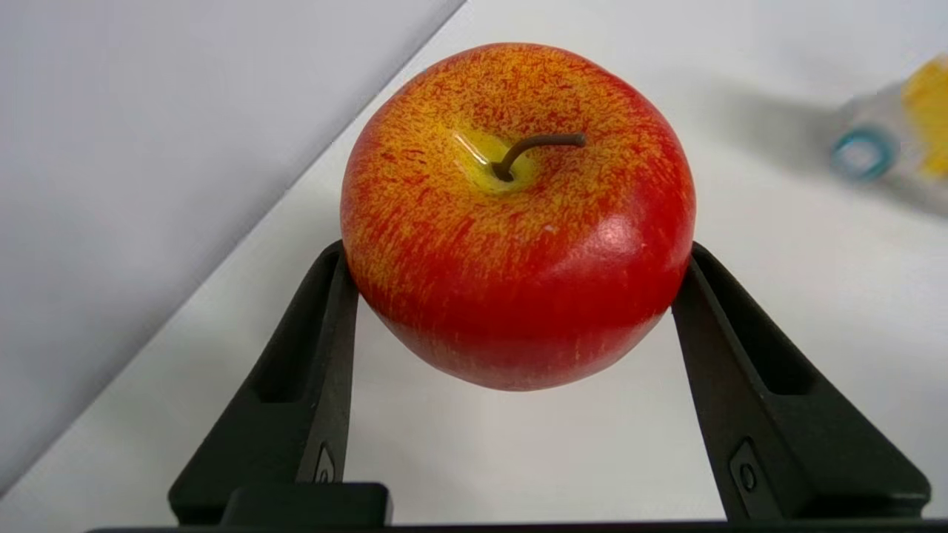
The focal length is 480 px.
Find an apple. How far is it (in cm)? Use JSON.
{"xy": [518, 237], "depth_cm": 8.5}
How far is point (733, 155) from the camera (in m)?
0.273
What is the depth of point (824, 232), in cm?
24.7
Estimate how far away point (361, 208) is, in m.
0.095
